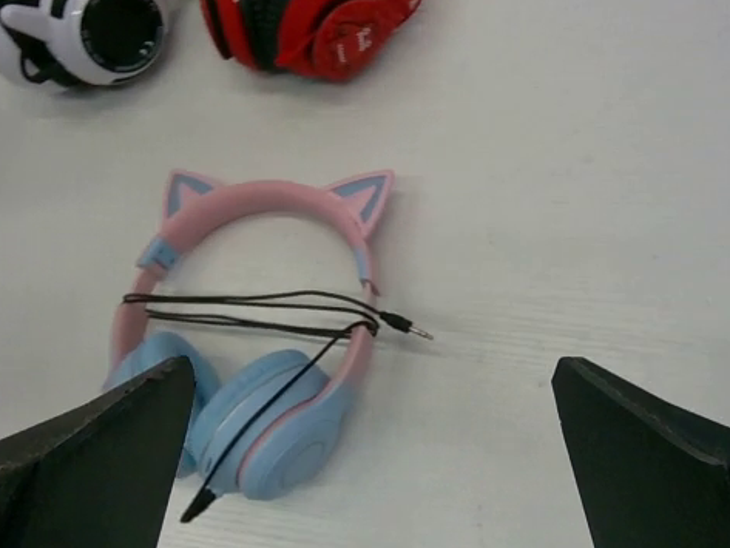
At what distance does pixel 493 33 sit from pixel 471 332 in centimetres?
21.8

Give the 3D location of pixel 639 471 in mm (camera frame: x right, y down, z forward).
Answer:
(48, 34, 104)

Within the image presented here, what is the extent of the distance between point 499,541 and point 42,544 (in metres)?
0.302

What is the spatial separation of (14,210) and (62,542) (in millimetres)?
483

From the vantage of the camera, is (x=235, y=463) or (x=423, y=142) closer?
(x=235, y=463)

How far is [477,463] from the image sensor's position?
35.4 centimetres

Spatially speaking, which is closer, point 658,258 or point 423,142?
point 658,258

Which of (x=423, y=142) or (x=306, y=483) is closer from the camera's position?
(x=306, y=483)

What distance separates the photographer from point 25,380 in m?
0.452

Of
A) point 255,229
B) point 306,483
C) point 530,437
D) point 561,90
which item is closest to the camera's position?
point 530,437

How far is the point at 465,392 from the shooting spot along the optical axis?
367 mm

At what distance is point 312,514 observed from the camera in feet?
1.218

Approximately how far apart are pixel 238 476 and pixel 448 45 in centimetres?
32.2

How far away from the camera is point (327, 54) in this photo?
1.315 ft

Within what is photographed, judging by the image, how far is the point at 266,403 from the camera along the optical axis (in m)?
0.328

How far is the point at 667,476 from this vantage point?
0.308 feet

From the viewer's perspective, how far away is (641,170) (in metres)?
0.376

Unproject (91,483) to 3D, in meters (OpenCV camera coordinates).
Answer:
(-0.045, 0.035, 0.101)

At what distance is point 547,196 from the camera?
0.387 meters

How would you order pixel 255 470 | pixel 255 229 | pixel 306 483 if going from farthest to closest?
pixel 255 229 > pixel 306 483 > pixel 255 470

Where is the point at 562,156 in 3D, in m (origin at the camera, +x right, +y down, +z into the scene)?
(0.129, -0.077, 0.391)

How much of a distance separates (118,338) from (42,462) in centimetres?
35.2

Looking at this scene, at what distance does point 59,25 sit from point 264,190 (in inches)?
7.53
